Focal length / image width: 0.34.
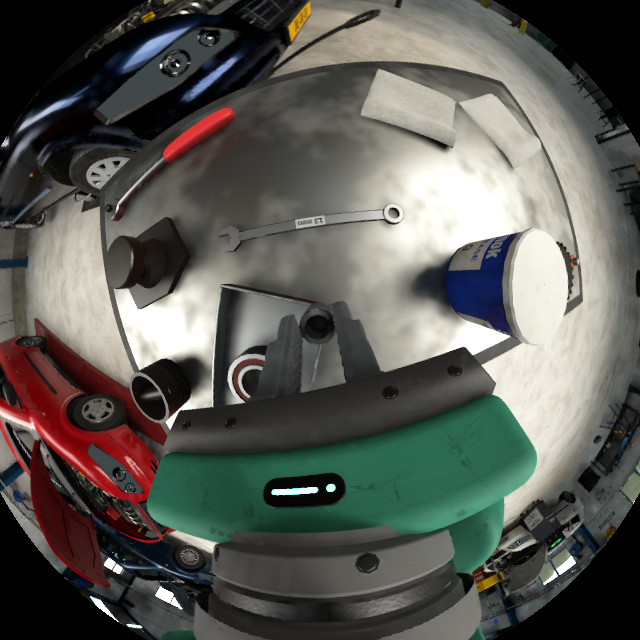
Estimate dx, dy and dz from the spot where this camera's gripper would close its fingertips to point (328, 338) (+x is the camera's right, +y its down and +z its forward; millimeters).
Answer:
(8, 12, -1)

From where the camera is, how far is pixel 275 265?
23.6cm

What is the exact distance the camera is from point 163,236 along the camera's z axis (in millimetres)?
222

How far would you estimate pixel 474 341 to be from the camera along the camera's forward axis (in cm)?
24.1

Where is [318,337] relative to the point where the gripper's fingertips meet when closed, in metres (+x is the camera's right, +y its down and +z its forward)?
(0.001, 0.012, 0.006)

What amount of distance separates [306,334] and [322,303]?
0.108 ft

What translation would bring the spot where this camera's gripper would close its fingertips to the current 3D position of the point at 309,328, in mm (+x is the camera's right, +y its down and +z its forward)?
(-6, 6, 17)

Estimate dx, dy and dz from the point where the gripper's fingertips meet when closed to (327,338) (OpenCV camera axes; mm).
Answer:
(8, 12, -1)

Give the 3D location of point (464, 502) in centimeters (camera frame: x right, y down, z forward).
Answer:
(2.8, 3.6, 2.5)

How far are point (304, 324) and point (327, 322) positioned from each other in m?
0.027

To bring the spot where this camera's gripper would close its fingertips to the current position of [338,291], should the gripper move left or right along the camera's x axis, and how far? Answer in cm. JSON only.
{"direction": "right", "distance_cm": 2.3}

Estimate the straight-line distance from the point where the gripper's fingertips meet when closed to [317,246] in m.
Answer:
0.112

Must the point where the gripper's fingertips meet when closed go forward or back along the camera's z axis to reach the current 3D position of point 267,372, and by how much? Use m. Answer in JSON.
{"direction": "back", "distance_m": 0.053}

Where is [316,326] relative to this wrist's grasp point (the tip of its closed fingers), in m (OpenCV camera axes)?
(0.000, 0.005, 0.020)

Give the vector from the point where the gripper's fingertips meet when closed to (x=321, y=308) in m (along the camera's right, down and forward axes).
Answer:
(0.004, -0.008, 0.000)

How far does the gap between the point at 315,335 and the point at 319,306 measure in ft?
0.071

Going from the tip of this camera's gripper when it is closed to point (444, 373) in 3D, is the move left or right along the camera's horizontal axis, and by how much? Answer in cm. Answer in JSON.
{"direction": "right", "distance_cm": 3.9}

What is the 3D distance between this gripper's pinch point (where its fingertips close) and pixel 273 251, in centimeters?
12.2

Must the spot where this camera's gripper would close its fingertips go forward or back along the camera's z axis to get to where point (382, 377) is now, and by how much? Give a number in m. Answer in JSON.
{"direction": "back", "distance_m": 0.090}

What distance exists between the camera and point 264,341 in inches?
9.82
